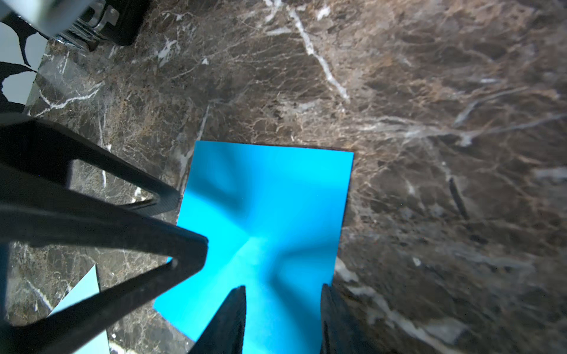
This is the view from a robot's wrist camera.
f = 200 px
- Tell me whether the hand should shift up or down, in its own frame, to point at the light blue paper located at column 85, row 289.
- down
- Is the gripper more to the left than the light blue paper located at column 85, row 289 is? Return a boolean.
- false
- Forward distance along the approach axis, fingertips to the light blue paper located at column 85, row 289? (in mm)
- around 62 millimetres
